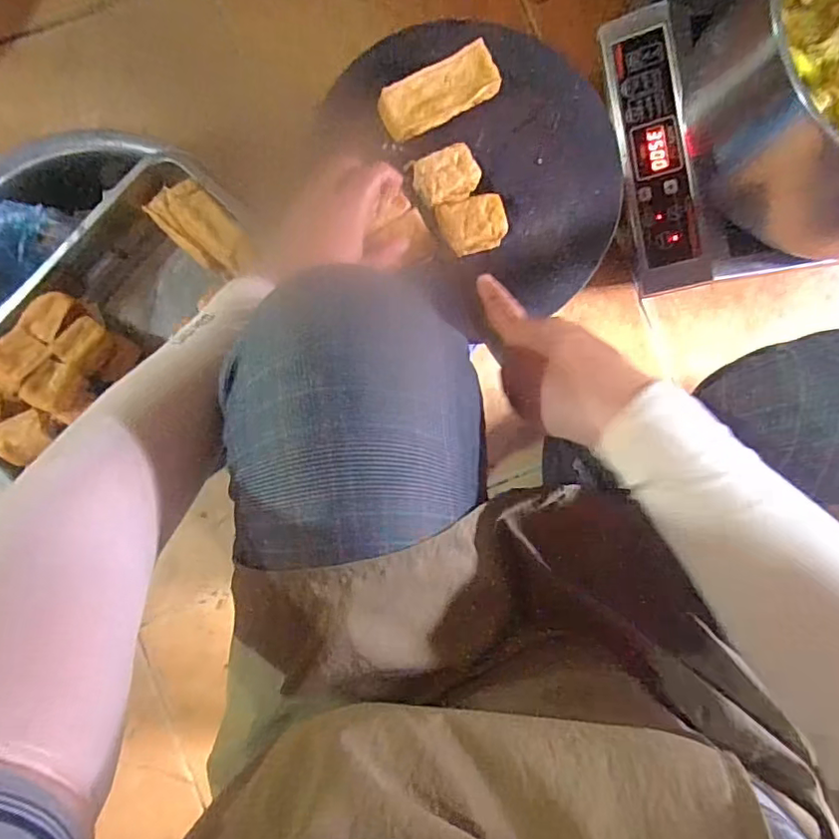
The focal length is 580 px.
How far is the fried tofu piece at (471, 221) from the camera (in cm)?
49.9
